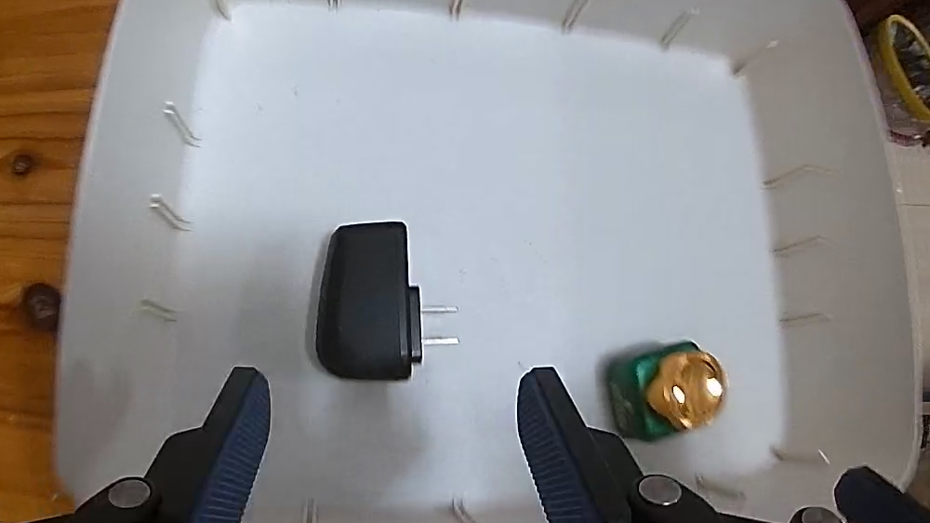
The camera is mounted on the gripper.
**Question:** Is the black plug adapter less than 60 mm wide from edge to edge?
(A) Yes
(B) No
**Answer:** (A)

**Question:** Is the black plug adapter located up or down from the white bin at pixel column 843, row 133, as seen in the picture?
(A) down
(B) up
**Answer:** (A)

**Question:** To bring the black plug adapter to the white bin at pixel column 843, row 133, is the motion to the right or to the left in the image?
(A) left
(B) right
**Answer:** (B)

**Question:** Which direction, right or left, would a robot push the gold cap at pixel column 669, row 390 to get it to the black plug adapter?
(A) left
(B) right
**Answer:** (A)

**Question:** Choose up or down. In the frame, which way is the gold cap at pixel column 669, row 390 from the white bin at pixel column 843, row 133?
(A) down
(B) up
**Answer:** (A)

